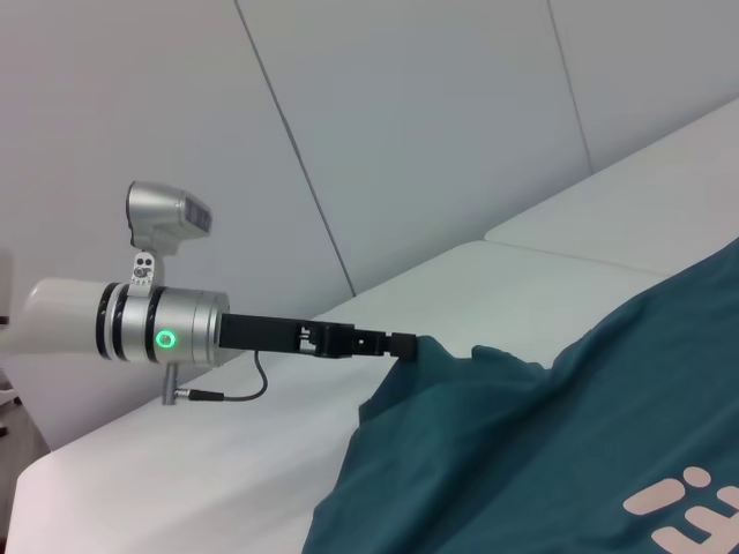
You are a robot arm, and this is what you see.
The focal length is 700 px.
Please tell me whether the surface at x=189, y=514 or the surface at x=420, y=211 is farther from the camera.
The surface at x=420, y=211.
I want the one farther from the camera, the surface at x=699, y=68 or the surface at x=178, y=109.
The surface at x=699, y=68.
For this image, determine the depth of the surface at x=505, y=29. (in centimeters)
89.7 centimetres.
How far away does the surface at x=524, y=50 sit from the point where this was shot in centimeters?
91.5 centimetres.
